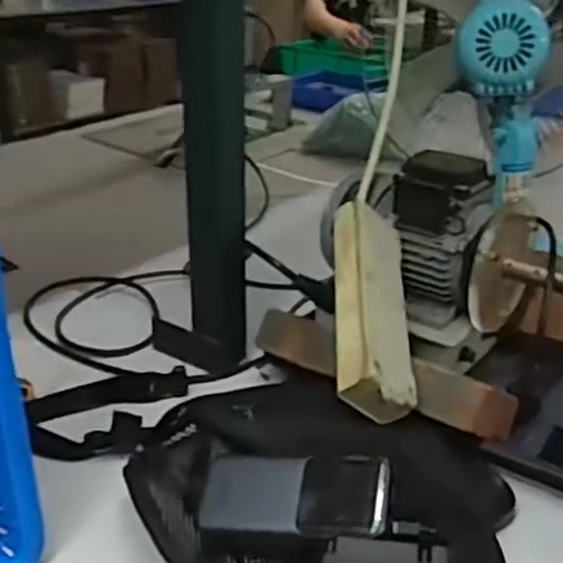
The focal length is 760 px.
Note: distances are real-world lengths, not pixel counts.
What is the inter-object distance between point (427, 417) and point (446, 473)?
6.3 cm

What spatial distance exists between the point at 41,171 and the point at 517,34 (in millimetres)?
965

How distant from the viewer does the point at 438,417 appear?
58.5cm

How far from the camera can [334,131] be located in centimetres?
134.6

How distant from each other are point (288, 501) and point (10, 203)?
3.652 ft

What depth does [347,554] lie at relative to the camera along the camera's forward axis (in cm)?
43.7

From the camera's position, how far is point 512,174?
84.4cm

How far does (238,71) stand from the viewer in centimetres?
62.0

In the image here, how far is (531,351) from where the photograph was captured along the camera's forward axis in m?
0.683

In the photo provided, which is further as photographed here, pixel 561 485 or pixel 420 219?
pixel 420 219

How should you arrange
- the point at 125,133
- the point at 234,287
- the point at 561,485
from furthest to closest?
1. the point at 125,133
2. the point at 234,287
3. the point at 561,485

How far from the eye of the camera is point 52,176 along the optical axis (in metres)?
1.434

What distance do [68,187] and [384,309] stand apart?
987 millimetres

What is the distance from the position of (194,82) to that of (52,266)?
91.3 cm

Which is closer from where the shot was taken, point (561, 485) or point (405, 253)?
point (561, 485)

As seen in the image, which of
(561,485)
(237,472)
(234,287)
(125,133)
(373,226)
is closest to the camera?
(237,472)

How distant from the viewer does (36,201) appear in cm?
144.2

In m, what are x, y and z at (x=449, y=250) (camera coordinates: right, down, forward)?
(0.147, -0.028, 0.658)

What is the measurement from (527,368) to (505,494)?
0.467ft

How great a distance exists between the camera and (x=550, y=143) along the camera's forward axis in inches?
52.64

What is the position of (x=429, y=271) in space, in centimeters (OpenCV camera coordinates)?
(13.3, -0.9, 67.4)

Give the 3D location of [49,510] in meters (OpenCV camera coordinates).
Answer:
(-0.169, 0.168, 0.576)

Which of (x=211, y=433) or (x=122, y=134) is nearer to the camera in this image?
(x=211, y=433)
